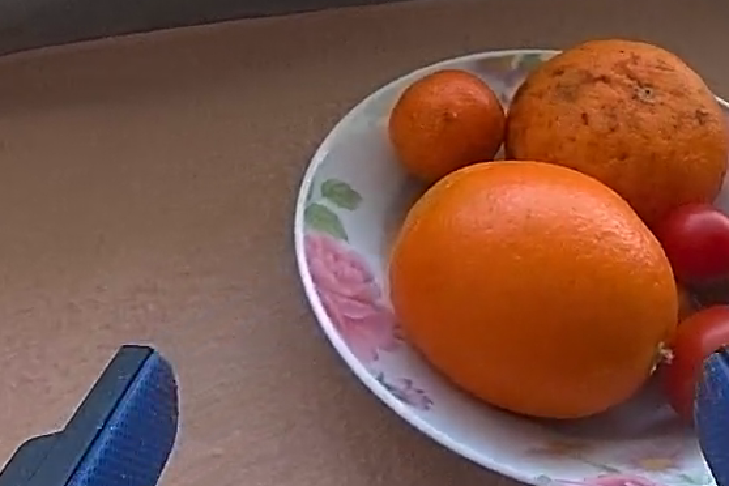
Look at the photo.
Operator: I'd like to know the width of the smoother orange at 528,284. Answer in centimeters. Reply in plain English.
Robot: A grasp on the smoother orange at 528,284 requires a jaw opening of about 7.1 centimeters.
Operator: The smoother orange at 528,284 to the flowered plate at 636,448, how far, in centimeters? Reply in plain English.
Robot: distance from the smoother orange at 528,284 to the flowered plate at 636,448 is roughly 5.7 centimeters
